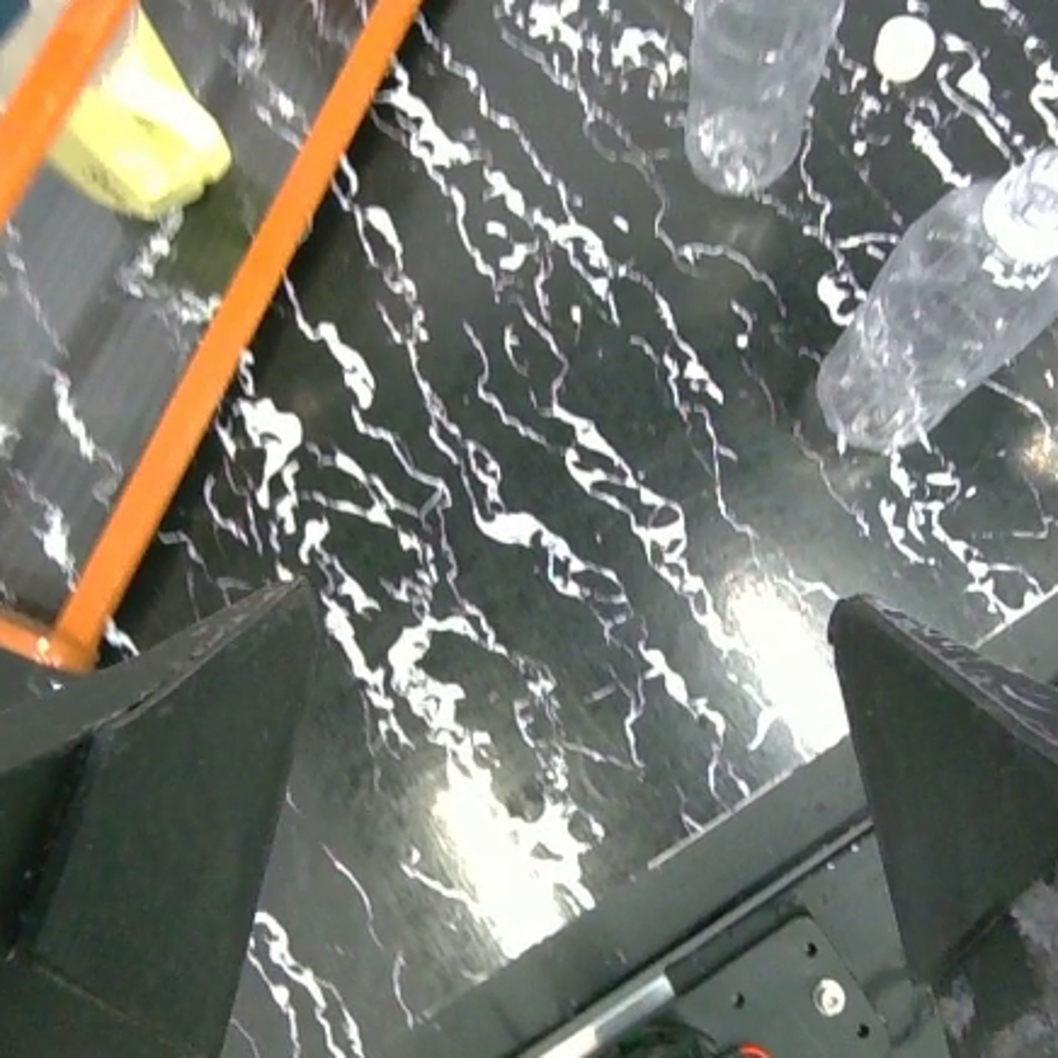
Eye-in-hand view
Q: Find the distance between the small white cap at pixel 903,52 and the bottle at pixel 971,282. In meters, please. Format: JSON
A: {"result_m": 0.275}
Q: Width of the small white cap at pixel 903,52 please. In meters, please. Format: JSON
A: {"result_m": 0.034}
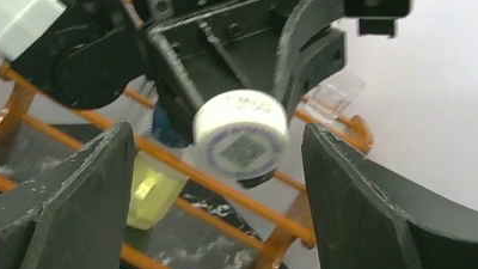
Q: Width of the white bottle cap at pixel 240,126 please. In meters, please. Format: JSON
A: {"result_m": 0.029}
